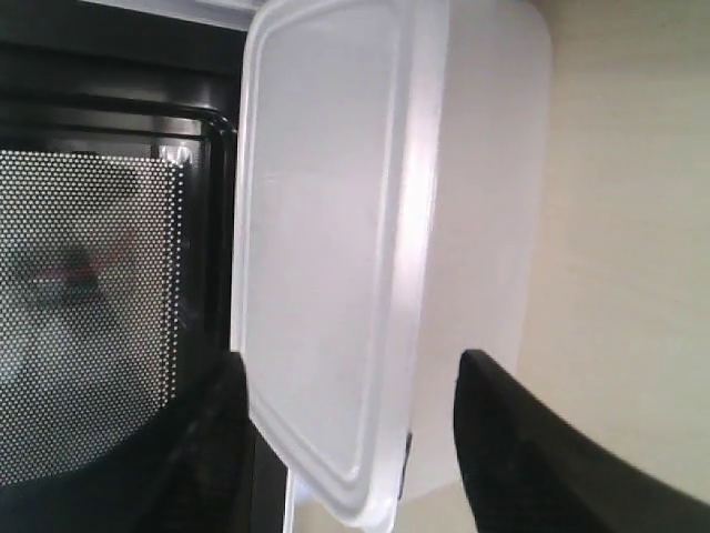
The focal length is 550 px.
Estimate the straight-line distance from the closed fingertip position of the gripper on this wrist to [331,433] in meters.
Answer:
0.08

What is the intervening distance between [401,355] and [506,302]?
5.7 cm

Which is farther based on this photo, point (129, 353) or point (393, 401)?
point (129, 353)

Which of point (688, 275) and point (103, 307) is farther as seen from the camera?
point (103, 307)

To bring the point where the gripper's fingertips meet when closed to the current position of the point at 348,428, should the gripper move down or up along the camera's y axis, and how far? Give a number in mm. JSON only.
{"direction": "down", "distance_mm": 30}

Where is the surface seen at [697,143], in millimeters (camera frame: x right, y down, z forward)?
(91, -27, 146)

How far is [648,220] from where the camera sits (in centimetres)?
15.8

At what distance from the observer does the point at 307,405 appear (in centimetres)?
21.0

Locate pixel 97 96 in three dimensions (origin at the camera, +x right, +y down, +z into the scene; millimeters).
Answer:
(-113, -66, 244)

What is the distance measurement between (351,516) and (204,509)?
0.11 m

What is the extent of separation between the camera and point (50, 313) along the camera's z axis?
0.866 feet

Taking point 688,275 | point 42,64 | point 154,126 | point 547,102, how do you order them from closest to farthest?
1. point 688,275
2. point 547,102
3. point 42,64
4. point 154,126

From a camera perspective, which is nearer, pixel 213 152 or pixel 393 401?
pixel 393 401

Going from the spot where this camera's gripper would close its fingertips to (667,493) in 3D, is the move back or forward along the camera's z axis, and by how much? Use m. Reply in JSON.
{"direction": "back", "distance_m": 0.052}

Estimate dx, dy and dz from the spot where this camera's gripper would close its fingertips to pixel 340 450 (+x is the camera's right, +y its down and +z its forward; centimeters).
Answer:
(-0.4, 3.9, 7.0)

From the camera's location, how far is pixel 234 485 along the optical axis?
0.11 metres

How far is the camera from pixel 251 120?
24.9 cm

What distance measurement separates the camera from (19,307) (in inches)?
10.11

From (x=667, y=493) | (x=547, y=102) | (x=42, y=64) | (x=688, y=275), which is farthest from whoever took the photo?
(x=42, y=64)

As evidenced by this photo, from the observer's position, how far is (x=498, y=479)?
0.302ft

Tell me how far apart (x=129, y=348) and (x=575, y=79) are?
9.43 inches

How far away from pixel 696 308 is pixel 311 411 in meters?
0.13

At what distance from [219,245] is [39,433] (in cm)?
12.7

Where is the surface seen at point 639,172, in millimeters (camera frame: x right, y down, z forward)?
(83, -21, 159)

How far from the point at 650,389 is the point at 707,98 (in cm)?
8.1

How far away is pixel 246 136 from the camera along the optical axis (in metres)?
0.26

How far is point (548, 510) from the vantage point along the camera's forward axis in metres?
0.07
